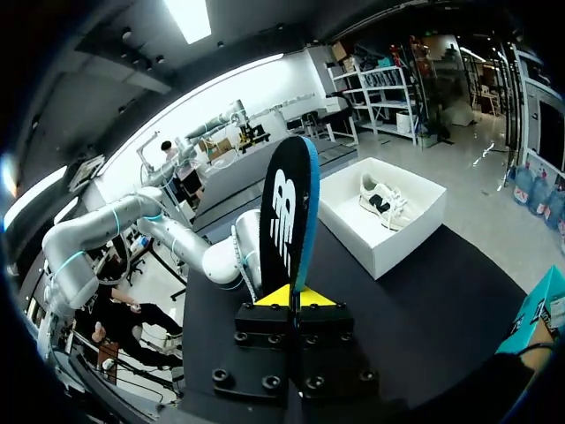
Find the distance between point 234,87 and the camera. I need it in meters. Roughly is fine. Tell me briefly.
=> Roughly 3.4 m.
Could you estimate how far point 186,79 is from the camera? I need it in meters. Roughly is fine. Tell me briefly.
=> Estimated at 2.9 m.
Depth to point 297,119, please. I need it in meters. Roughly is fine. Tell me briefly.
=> Approximately 3.4 m.
